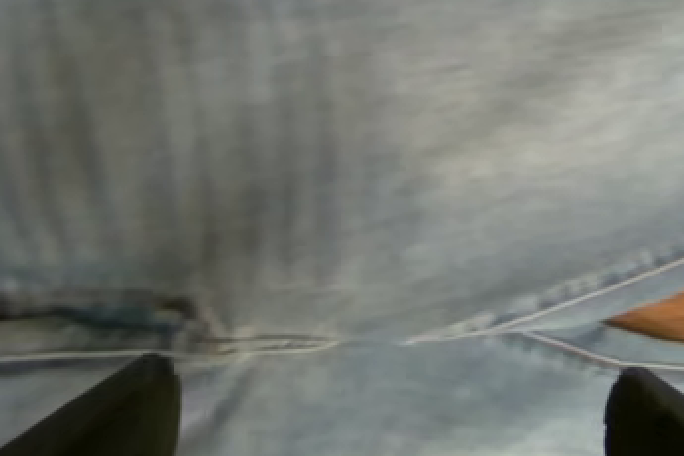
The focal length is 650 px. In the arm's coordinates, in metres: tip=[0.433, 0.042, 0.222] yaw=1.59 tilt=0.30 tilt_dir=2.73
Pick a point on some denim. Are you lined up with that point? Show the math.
Denim: at (310, 133)
Going straight down, the gripper lands at: (336, 146)
Offset right in the image ≈ -0.013 m
Offset up in the image ≈ 0.006 m
Image right, in the arm's axes = (cos(yaw), sin(yaw)) = (cos(1.59), sin(1.59)) = (-0.019, 1.000)
Image up, in the arm's axes = (-sin(yaw), cos(yaw)) = (-1.000, -0.019)
Move = offset right × image right + offset up × image up = -0.013 × (-0.019, 1.000) + 0.006 × (-1.000, -0.019) = (-0.006, -0.013) m
New position = tip + move = (0.433, 0.042) + (-0.006, -0.013) = (0.427, 0.029) m
Distance to move = √((-0.006)² + (-0.013)²) = 0.014 m
Lined up (within 0.02 m)? 0.014 < 0.02, so yes
